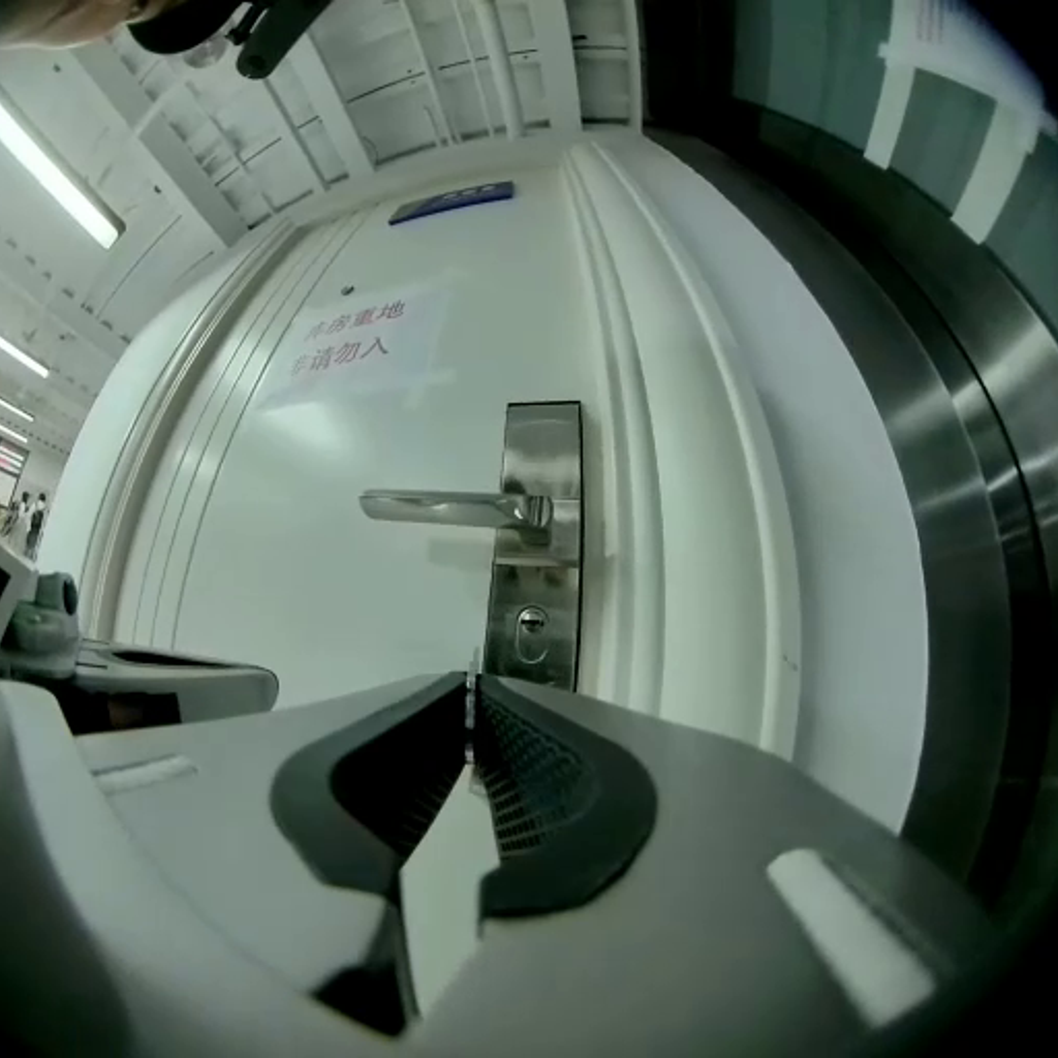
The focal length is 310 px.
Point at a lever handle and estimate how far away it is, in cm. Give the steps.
Pixel: (432, 509)
Edges: (362, 507), (552, 514)
Size in pixels = √((552 − 362)² + (514 − 507)²) = 190 px
Actual size ≈ 13.0 cm
Depth = focal length × actual size / size in pixels = 310 × 13.0 / 190 = 21.2 cm
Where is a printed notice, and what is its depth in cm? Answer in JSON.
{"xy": [362, 344], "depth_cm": 38.0}
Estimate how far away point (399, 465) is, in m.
0.298
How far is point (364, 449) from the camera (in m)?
0.316
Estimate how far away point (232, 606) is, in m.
0.296
